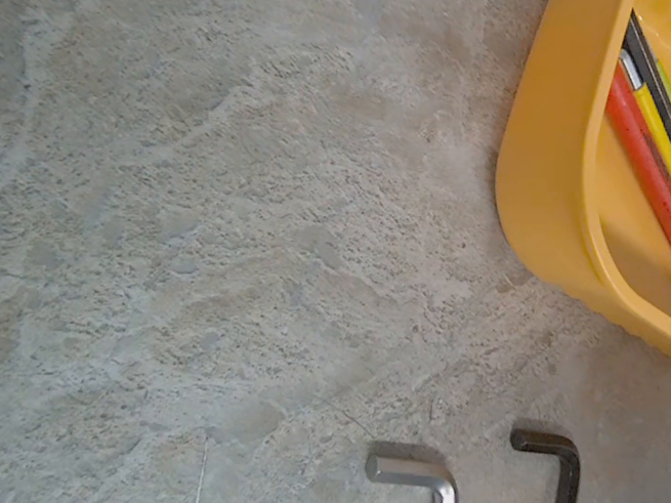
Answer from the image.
sensor-to-surface at x=315, y=477 distance: 24 cm.
the surface at x=604, y=396/the surface at x=167, y=300 farther from lens: The surface at x=604, y=396.
range the surface at x=167, y=300 to the surface at x=315, y=477: 7 cm.
the surface at x=341, y=30 depth estimate: 24 cm.
the surface at x=471, y=38 distance to camera: 27 cm.
straight-line distance the surface at x=365, y=172 to the surface at x=471, y=38: 7 cm.
d(the surface at x=604, y=396, the surface at x=640, y=53): 16 cm.
